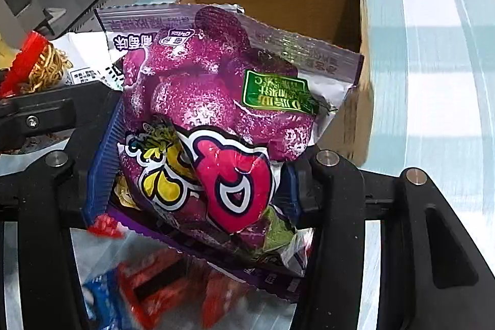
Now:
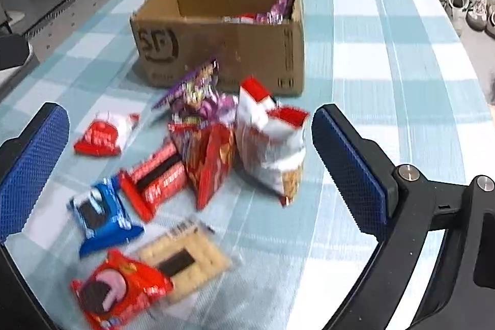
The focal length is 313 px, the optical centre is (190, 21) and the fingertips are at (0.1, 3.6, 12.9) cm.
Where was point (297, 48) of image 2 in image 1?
[361, 118]
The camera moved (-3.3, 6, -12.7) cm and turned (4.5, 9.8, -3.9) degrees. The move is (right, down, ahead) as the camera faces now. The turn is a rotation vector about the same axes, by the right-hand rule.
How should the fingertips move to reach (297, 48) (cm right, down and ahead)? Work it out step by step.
Same point in image 1: (361, 118)
Lens distortion: too large to triangulate
Estimated depth: about 32.7 cm
Right of the camera: about 11.7 cm
Down from the camera: about 2.9 cm
Offset = (right, down, depth) - fingertips = (11.7, 2.9, 32.7) - (0.1, 3.6, 12.9) = (11.6, -0.7, 19.8) cm
If I closed now, would that point be between the fingertips? no
